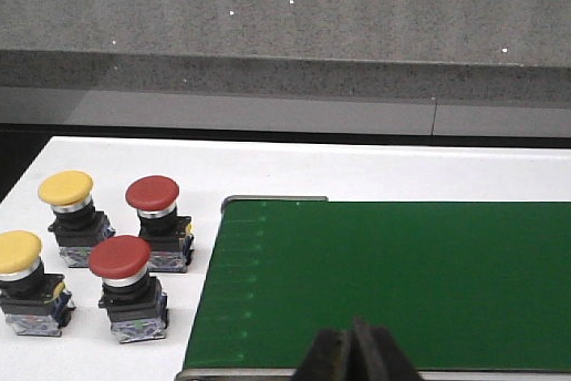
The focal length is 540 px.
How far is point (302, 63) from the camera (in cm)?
53.1
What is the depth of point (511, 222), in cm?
39.5
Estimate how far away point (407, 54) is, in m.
0.536
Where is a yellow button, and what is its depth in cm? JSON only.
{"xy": [65, 188], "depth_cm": 40.4}
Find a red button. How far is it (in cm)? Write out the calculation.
Location: (120, 257)
Edge pixels: (90, 256), (148, 256)
Size in the image = 148 - 90 = 58 px
True size ~ 3.6 cm
Depth = focal length * true size / size in the image = 540 * 3.6 / 58 = 33.5 cm
